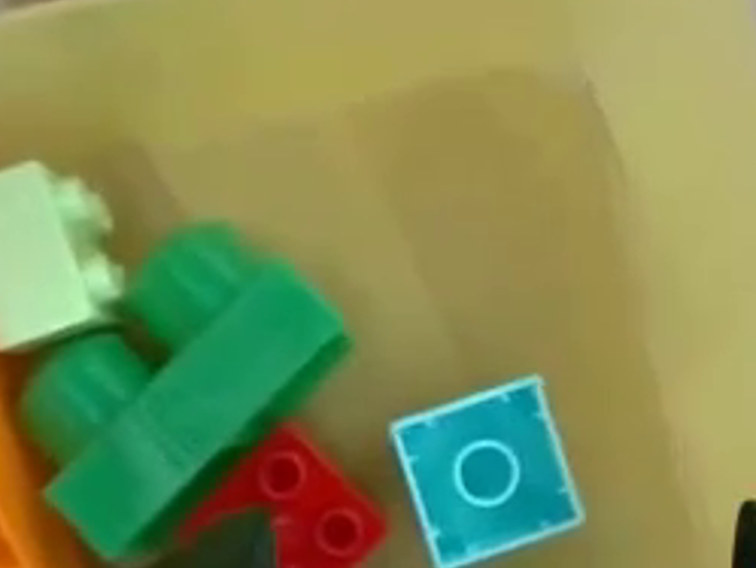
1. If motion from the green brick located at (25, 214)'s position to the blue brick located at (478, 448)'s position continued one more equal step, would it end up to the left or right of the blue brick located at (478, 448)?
Right
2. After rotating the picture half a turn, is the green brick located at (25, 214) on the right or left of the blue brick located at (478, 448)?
Right
